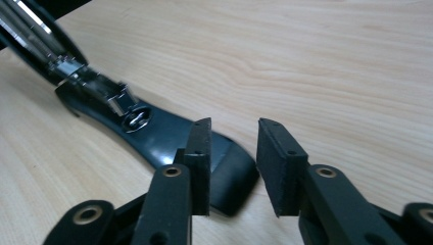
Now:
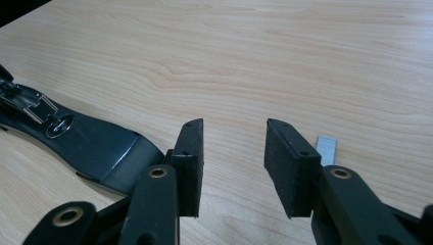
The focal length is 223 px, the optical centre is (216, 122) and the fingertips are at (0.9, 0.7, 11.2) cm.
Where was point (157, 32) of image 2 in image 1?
[229, 22]
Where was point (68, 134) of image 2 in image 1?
[146, 129]
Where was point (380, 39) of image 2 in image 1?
out of view
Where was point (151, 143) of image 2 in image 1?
[244, 151]
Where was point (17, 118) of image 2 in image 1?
[92, 106]
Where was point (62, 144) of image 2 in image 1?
[141, 140]
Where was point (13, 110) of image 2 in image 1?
[89, 97]
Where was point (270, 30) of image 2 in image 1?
[370, 25]
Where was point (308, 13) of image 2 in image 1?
[420, 6]
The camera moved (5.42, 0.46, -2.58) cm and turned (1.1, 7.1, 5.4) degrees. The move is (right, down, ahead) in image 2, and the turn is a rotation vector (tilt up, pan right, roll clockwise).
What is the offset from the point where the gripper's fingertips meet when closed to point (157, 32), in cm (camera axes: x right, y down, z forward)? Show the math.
In image 1: (229, 22)
Lens distortion: small
With the camera's turn undone = (229, 22) rotated by (-1.1, -7.1, -5.4) degrees = (192, 27)
Disparity in x = 192 - 157 = 35 px
Pixels from centre = 192 - 216 = -24 px
Depth = (focal length * move right - pixels from centre * move ahead) / disparity = (223 * 5.42 - (-24) * (-2.58)) / 35 = (1208.66 - 61.92) / 35 = 1146.74 / 35 = 32.8 cm
Right of the camera = (x - centre x) * depth / focal length = (157 - 216) * 32.8 / 223 = -8.7 cm
Down from the camera = (y - centre y) * depth / focal length = (32 - 122) * 32.8 / 223 = -13.2 cm
Offset = (right, down, depth) - fingertips = (-8.7, -13.2, 32.8) - (0.9, 0.7, 11.2) = (-9.6, -13.9, 21.6) cm
Between the fingers? no
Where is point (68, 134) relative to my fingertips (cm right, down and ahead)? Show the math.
In image 1: (146, 129)
Lens distortion: small
With the camera's turn undone = (146, 129) rotated by (-1.1, -7.1, -5.4) degrees = (115, 142)
Disparity in x = 115 - 68 = 47 px
Pixels from centre = 115 - 216 = -101 px
Depth = (focal length * move right - pixels from centre * move ahead) / disparity = (223 * 5.42 - (-101) * (-2.58)) / 47 = (1208.66 - 260.58) / 47 = 948.08 / 47 = 20.2 cm
Right of the camera = (x - centre x) * depth / focal length = (68 - 216) * 20.2 / 223 = -13.4 cm
Down from the camera = (y - centre y) * depth / focal length = (134 - 122) * 20.2 / 223 = 1.1 cm
Offset = (right, down, depth) - fingertips = (-13.4, 1.1, 20.2) - (0.9, 0.7, 11.2) = (-14.3, 0.4, 9.0) cm
Between the fingers? no
